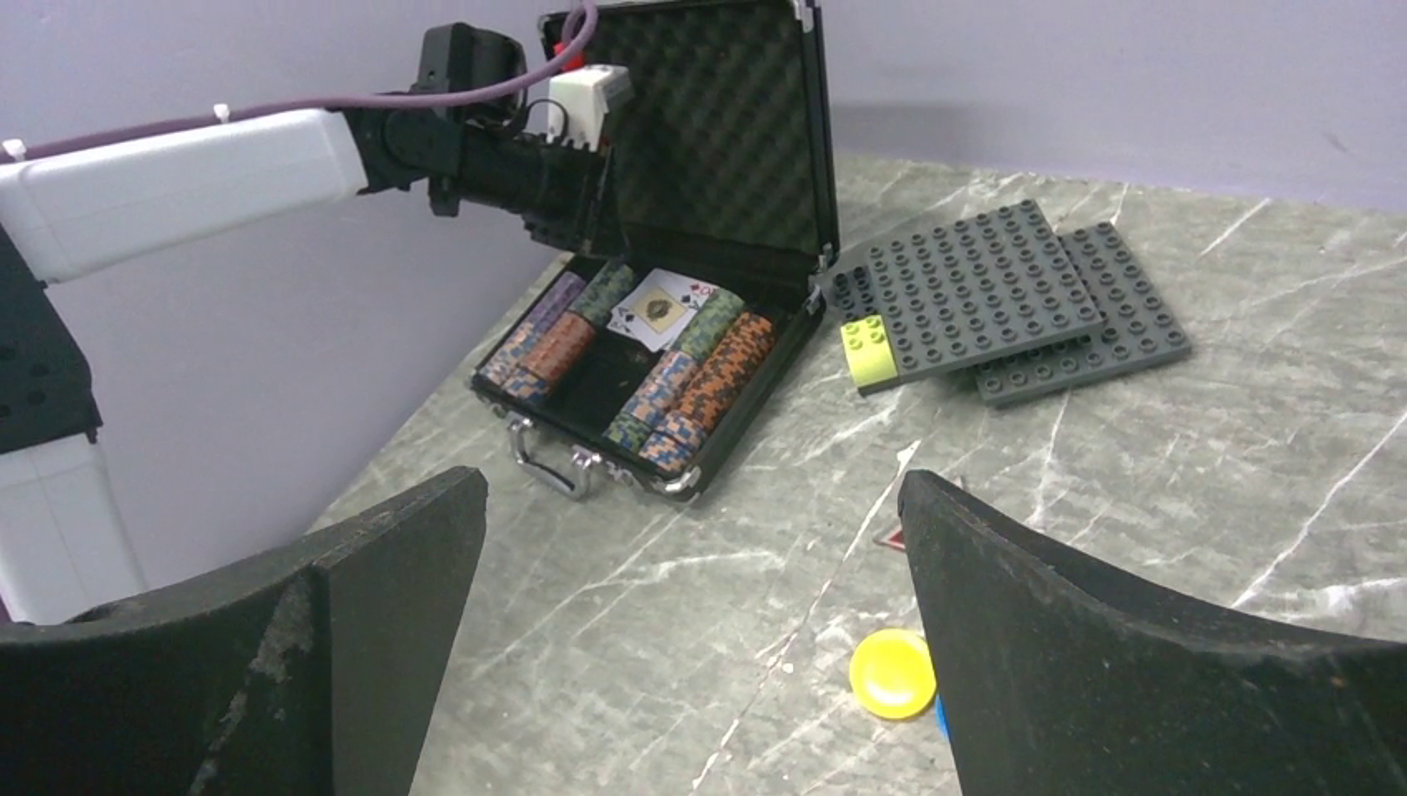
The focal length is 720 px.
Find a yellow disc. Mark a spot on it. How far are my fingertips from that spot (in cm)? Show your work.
Where the fingertips would meet: pixel (688, 485), depth ≈ 14.9 cm
Yellow disc: pixel (891, 664), depth ≈ 41.2 cm
Ahead = object depth − fingertip depth = 41.2 − 14.9 = 26.3 cm
Right of the fingertips ≈ 10.6 cm
Down from the fingertips ≈ 13.6 cm
Straight-line distance = √(ahead² + right² + down²) = √(26.3² + 10.6² + 13.6²) = 31.4 cm
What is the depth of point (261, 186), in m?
0.418
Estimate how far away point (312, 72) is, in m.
0.644
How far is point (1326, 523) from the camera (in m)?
0.371
